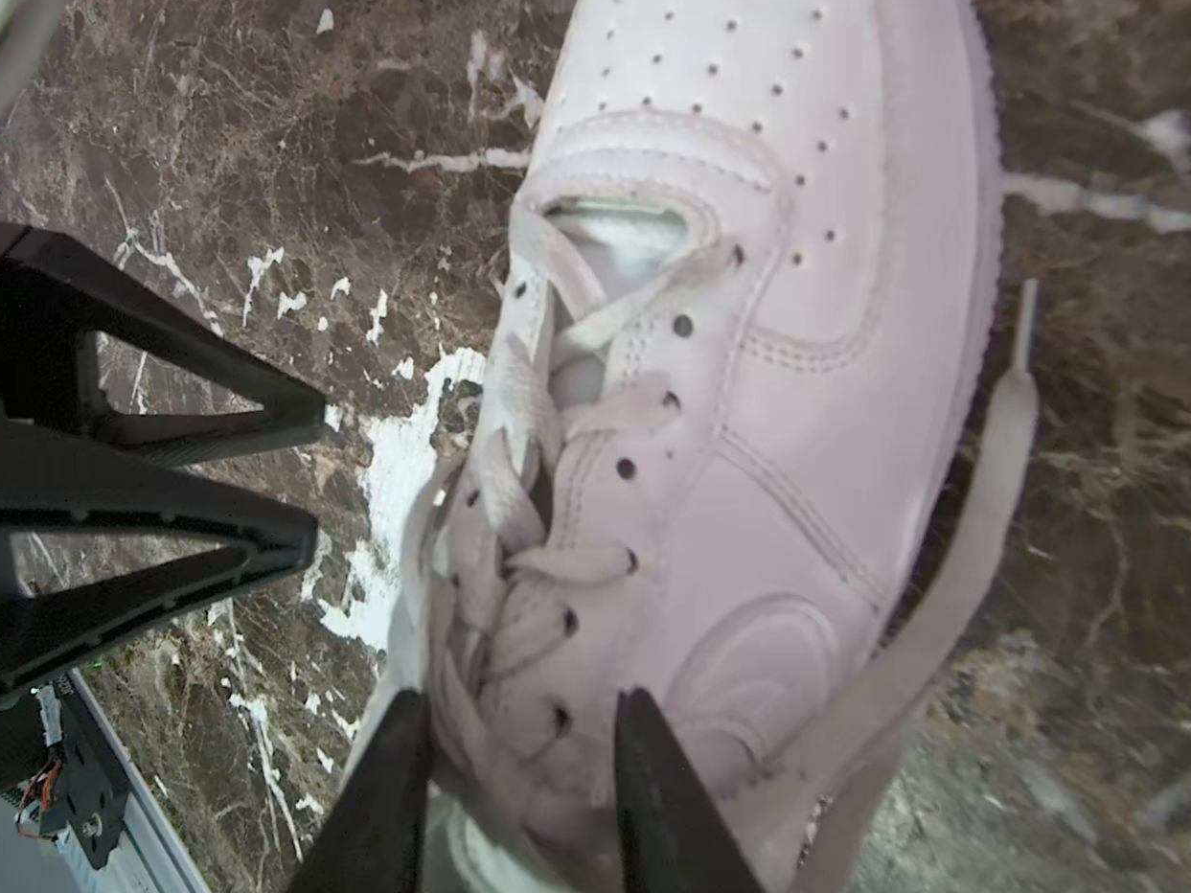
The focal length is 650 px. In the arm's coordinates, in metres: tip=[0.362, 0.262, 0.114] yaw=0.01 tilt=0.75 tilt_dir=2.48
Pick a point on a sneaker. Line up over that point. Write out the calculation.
Sneaker: pixel (674, 526)
Where the gripper would land: (513, 727)
Gap right in the picture ≈ 0.013 m
Gap up in the picture ≈ 0.024 m
Picture right, in the arm's axes = (cos(yaw), sin(yaw)) = (cos(0.01), sin(0.01)) = (1.000, 0.010)
Picture up, in the arm's axes = (-sin(yaw), cos(yaw)) = (-0.010, 1.000)
Move = gap right × picture right + gap up × picture up = 0.013 × (1.000, 0.010) + 0.024 × (-0.010, 1.000) = (0.013, 0.024) m
Target = tip + move = (0.362, 0.262) + (0.013, 0.024) = (0.375, 0.286) m
Length of the move = √(0.013² + 0.024²) = 0.027 m
Lined up before moving (within 0.02 m)? 0.027 ≥ 0.02, so no
